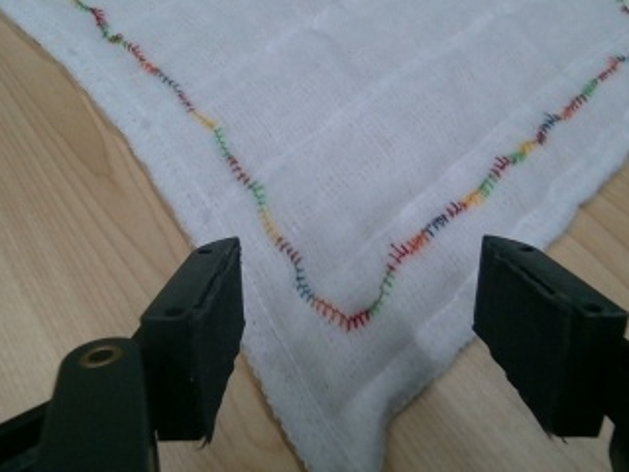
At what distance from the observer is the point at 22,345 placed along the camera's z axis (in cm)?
12.2

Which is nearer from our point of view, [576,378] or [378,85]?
[576,378]

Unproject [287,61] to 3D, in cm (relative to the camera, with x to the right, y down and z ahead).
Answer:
(-1.1, -7.3, 17.8)

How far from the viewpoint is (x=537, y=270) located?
3.08 inches

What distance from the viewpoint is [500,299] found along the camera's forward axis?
86mm

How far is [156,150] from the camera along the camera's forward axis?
0.156 m

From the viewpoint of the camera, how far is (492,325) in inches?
3.51

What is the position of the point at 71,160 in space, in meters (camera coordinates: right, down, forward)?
(-0.086, -0.027, 0.152)

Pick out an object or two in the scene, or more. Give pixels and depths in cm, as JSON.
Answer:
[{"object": "cloth", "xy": [380, 118], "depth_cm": 16.5}]

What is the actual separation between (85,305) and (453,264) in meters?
0.115

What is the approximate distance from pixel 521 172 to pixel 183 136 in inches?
5.03

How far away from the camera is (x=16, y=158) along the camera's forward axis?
15.2 centimetres

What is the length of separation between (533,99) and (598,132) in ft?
0.096

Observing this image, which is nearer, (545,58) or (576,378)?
(576,378)

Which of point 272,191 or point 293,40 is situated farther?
point 293,40

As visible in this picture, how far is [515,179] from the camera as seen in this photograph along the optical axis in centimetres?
15.8

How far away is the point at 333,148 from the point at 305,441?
9.8 cm

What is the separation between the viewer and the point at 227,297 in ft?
0.273
